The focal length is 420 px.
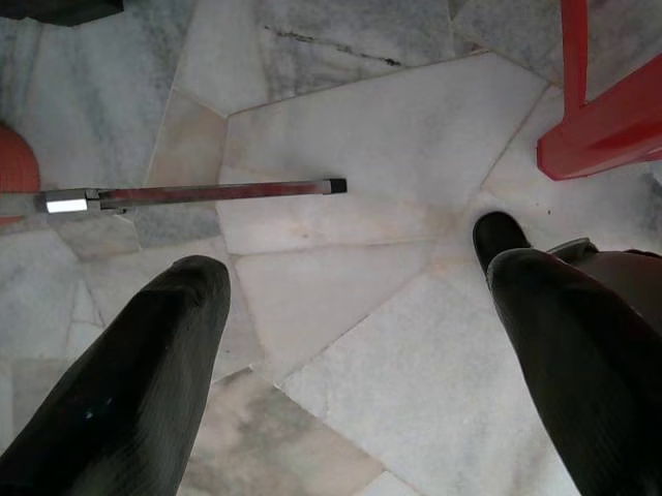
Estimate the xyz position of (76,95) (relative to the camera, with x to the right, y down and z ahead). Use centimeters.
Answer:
(-47.6, -29.0, 77.4)

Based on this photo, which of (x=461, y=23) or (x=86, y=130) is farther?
(x=86, y=130)

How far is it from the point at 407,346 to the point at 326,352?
136 millimetres

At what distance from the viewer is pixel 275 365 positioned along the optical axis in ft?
2.431

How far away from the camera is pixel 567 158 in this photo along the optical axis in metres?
0.513

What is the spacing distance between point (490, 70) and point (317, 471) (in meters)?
0.717

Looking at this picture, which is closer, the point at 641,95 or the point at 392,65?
the point at 641,95

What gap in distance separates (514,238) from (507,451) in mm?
345

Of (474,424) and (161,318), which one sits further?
(474,424)

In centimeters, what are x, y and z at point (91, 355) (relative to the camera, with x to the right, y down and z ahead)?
(-3.6, 1.6, 6.2)

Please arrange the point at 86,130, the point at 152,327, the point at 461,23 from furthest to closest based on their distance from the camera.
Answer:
1. the point at 86,130
2. the point at 461,23
3. the point at 152,327

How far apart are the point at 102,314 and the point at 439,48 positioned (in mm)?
769

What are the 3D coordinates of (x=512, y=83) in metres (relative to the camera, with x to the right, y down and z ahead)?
(0.255, -0.239, 0.592)

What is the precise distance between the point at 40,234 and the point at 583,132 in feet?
3.101

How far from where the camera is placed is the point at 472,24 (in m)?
0.593

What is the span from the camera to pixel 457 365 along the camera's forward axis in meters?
0.662

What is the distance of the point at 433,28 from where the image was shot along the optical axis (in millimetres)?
605

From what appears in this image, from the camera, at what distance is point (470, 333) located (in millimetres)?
651

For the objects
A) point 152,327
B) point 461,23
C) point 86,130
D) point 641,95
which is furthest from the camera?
point 86,130

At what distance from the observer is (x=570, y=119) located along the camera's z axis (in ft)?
1.604

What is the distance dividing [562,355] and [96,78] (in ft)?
2.924

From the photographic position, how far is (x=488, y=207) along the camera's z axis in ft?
2.042

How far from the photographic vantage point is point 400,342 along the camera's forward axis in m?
0.679
